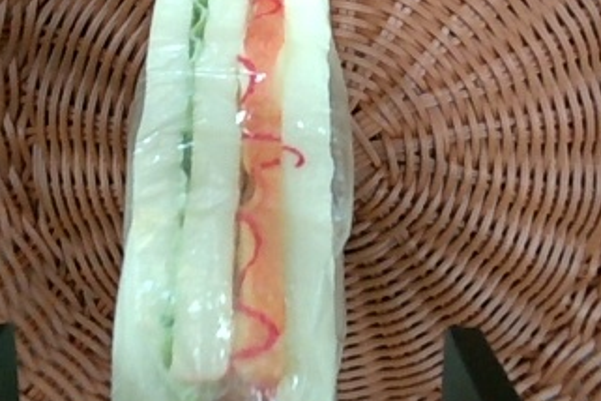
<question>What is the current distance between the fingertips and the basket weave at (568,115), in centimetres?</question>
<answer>Approx. 14.7 cm.</answer>
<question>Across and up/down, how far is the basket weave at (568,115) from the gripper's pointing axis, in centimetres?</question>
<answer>10.9 cm to the right and 3.4 cm up.</answer>
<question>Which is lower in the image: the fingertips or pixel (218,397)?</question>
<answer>Pixel (218,397).</answer>
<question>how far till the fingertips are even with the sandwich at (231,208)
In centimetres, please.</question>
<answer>Approx. 1.0 cm.</answer>
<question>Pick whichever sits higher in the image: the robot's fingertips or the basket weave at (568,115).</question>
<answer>The basket weave at (568,115).</answer>
